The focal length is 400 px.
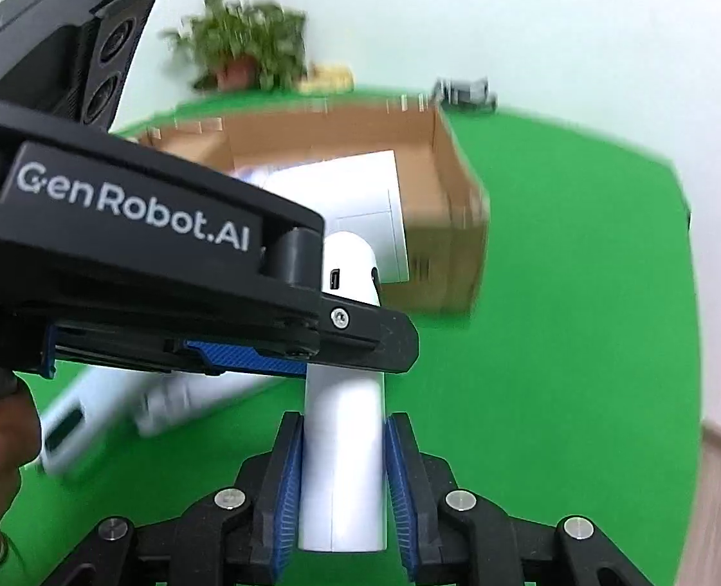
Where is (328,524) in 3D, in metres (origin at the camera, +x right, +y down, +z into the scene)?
(-0.009, 0.065, 0.097)

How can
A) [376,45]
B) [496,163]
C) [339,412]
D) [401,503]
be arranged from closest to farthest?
[401,503] → [339,412] → [496,163] → [376,45]

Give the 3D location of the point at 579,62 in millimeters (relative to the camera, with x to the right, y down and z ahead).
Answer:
(518, -552, 709)

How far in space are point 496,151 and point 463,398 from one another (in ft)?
1.626

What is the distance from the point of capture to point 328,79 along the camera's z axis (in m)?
1.142

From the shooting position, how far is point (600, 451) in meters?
0.187

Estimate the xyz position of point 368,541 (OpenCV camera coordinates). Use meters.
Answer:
(0.003, 0.071, 0.097)

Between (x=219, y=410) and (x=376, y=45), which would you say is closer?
(x=219, y=410)

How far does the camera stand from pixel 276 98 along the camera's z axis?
106.0cm

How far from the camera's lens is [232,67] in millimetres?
1116

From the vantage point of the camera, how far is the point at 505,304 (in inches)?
11.46

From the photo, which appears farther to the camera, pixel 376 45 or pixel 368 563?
pixel 376 45

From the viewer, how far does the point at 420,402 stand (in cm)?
22.5

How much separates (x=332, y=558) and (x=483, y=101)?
929 mm

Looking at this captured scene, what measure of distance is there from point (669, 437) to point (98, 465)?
14.47 inches

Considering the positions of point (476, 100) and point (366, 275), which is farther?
point (476, 100)

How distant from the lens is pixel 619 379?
0.226m

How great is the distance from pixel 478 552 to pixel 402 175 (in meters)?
0.446

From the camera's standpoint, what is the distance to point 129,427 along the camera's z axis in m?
0.213

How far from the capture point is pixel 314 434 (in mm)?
110

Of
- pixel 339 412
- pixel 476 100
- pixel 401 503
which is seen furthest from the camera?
pixel 476 100

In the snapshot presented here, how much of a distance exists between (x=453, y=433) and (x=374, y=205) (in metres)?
0.133

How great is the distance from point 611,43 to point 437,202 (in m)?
0.728
